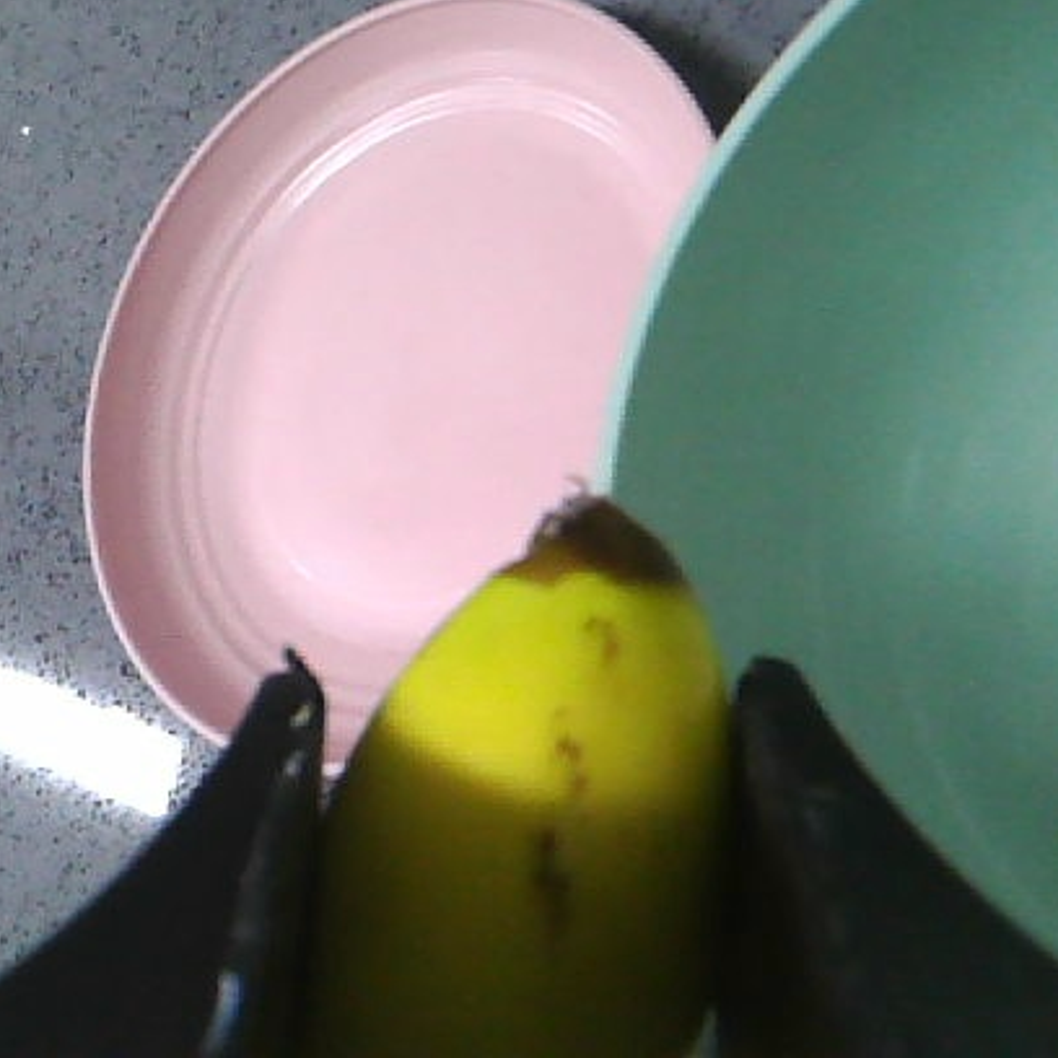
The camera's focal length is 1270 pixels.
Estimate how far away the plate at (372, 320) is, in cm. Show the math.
Physical size ~ 19.4 cm
Edge pixels: (116, 631), (632, 35)
Apparent size = sqrt((632 - 116)**2 + (631 - 35)**2) = 788 px
Depth = focal length * physical size / apparent size = 1270 * 19.4 / 788 = 31.3 cm
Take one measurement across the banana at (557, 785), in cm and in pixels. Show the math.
Physical size ~ 2.9 cm
Edge pixels: (348, 767), (726, 800)
Apparent size = sqrt((726 - 348)**2 + (800 - 767)**2) = 379 px
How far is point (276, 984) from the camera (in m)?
0.086
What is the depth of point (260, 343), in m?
0.363
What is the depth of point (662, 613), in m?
0.095
